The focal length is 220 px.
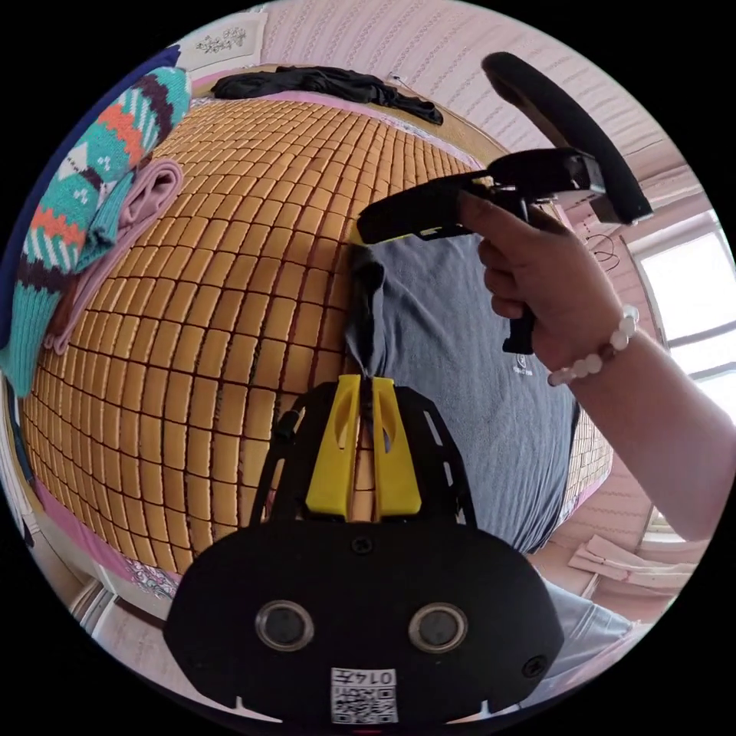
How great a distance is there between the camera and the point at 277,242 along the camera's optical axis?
20.2cm

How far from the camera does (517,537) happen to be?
29.6cm

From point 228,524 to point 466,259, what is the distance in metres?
0.482

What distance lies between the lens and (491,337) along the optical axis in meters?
0.309

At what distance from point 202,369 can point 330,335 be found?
12.8 centimetres

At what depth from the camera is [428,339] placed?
25.8 cm

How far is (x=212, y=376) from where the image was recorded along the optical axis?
16.5 centimetres

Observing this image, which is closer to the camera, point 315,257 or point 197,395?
point 197,395

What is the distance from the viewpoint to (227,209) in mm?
181

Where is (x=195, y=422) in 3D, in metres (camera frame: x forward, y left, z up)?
(0.155, 0.158, -0.041)

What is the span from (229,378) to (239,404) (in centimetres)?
2.5

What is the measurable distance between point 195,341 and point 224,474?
0.413 feet

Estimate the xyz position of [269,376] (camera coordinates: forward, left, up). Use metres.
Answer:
(0.184, 0.092, 0.001)

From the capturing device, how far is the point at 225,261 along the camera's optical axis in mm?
182

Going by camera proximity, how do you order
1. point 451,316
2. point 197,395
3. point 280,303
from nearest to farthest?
1. point 197,395
2. point 280,303
3. point 451,316

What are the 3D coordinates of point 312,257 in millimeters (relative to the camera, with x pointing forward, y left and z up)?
(215, 64, 133)

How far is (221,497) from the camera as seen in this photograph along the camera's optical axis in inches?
6.07

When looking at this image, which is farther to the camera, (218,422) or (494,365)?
(494,365)

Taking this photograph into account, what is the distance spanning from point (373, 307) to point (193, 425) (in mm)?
213

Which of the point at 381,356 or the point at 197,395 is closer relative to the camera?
the point at 197,395

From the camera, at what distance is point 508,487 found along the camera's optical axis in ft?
0.950

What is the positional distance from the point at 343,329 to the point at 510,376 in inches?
11.12

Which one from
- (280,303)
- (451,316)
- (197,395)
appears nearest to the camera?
(197,395)
